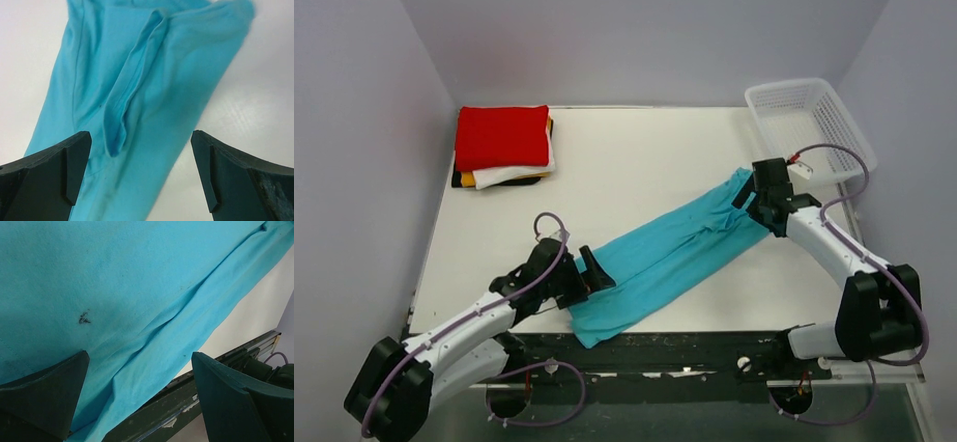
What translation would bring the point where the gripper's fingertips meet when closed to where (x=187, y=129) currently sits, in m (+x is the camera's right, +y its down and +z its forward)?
(0.053, 0.002, 0.064)

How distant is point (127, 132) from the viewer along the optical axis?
0.739 ft

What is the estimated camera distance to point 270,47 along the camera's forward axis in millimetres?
181

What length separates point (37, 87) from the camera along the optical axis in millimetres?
248

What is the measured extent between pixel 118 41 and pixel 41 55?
0.359 feet

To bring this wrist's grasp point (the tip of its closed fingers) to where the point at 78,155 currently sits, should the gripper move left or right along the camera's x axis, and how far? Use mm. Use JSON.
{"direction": "left", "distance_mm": 41}

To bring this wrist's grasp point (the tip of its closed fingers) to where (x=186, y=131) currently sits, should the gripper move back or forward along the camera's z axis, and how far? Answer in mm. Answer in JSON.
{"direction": "forward", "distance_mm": 65}

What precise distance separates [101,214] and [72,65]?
21.4 centimetres

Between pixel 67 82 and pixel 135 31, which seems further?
pixel 67 82

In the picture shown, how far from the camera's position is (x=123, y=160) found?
23.3cm

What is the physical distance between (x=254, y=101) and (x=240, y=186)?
0.485 feet

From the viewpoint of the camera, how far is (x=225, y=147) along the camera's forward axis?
0.332 feet

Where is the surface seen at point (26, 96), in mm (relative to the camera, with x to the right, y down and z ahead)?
(-173, -21, 254)

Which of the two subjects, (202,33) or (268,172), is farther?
(202,33)

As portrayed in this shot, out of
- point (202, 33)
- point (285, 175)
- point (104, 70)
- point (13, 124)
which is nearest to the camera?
point (285, 175)

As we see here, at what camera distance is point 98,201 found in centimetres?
25.6

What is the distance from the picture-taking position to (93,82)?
0.229m

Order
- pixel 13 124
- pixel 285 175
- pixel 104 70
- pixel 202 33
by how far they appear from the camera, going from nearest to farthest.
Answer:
1. pixel 285 175
2. pixel 202 33
3. pixel 104 70
4. pixel 13 124

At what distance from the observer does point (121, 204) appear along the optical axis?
250 millimetres

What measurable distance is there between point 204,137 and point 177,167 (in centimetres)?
11.5

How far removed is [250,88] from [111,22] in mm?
174

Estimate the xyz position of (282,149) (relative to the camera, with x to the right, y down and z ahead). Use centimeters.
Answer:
(14.7, 4.1, 19.5)

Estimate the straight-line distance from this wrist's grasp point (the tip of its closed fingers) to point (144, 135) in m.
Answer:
0.078

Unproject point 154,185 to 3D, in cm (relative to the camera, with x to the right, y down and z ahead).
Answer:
(0.8, 9.6, 23.5)

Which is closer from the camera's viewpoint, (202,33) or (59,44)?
(202,33)

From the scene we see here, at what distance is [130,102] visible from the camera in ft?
0.716

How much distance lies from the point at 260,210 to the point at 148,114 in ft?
0.538
